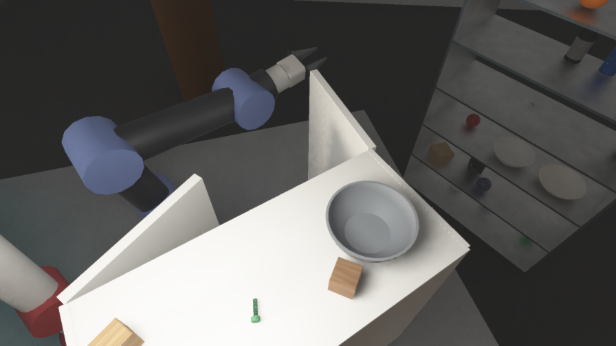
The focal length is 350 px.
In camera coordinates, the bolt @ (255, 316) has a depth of 359 millimetres.
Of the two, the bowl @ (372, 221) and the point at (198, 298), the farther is the bowl @ (372, 221).
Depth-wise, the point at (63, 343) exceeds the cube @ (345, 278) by 318 millimetres.
